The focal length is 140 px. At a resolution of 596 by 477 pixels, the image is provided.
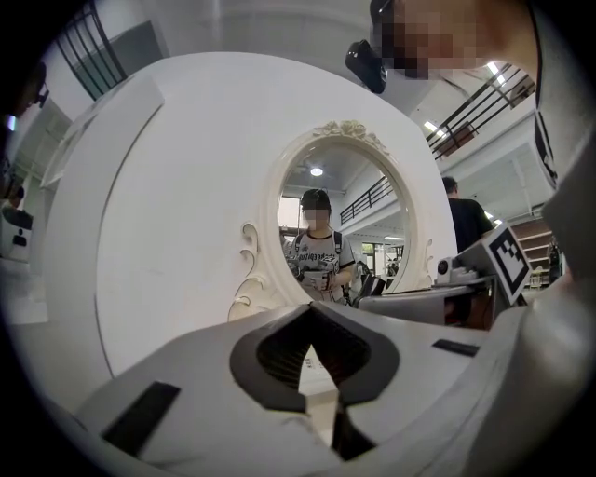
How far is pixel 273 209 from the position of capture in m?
0.337

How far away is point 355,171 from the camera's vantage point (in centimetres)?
46.2

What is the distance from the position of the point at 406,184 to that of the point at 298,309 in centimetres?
57.3

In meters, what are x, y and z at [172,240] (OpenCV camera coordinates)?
(-0.352, 0.009, 0.300)

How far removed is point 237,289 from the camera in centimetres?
29.9

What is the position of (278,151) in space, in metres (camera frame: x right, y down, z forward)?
(-0.076, -0.275, 0.403)

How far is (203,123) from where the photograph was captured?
41.0cm

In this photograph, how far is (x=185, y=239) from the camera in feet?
1.007

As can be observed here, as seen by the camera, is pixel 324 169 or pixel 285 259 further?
pixel 324 169

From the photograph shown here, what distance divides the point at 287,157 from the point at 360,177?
0.271 metres

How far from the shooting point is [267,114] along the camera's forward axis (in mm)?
455

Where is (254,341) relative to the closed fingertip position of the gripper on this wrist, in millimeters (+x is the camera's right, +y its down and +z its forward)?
(-31, -4, -54)

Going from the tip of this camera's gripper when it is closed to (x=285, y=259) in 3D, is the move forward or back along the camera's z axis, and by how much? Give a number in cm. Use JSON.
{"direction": "forward", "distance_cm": 21.8}

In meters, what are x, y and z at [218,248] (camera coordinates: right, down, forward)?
(-0.208, 0.027, 0.315)

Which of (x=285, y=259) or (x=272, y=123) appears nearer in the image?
(x=285, y=259)

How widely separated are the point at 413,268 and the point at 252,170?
0.583m

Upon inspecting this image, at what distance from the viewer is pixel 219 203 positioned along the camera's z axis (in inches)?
13.41

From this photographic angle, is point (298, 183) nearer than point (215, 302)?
No

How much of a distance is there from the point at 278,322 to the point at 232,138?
567 mm

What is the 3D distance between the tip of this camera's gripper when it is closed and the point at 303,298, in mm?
221

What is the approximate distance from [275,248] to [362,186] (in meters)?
0.374

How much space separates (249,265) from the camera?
12.26 inches

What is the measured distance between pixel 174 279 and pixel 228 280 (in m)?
0.157

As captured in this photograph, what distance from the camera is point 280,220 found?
353 mm

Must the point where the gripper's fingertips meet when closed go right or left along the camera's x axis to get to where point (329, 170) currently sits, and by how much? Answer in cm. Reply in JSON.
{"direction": "right", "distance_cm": 8.2}
